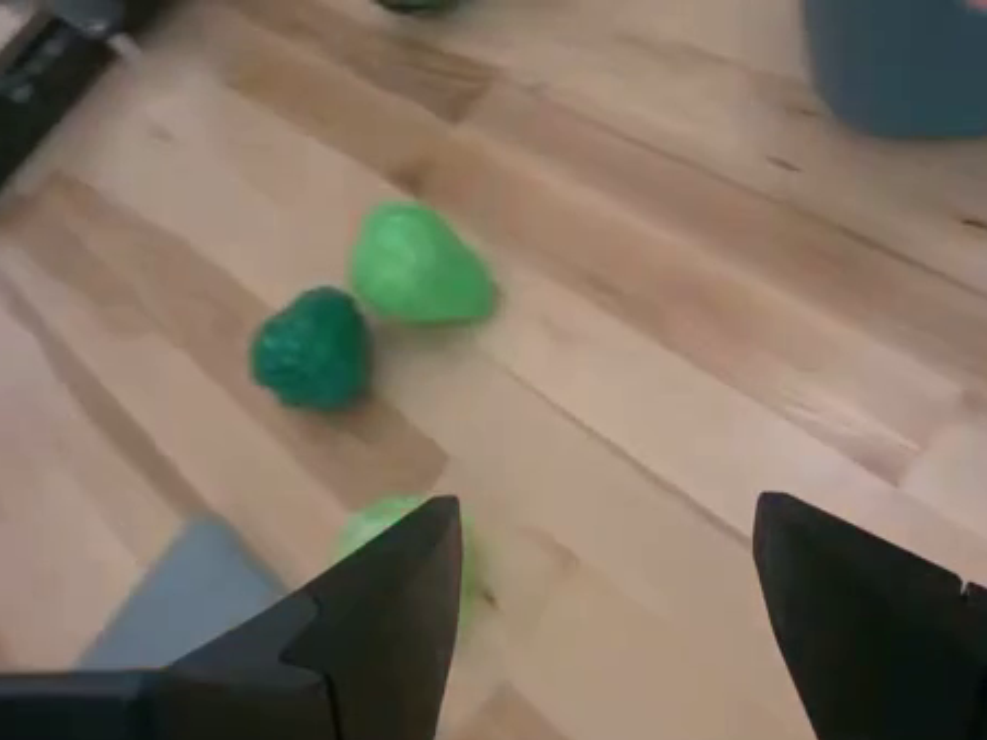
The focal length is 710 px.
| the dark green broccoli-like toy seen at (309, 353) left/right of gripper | Left. |
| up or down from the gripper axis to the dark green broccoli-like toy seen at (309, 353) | Down. |
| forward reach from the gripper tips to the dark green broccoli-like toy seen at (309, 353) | 18.8 centimetres. |
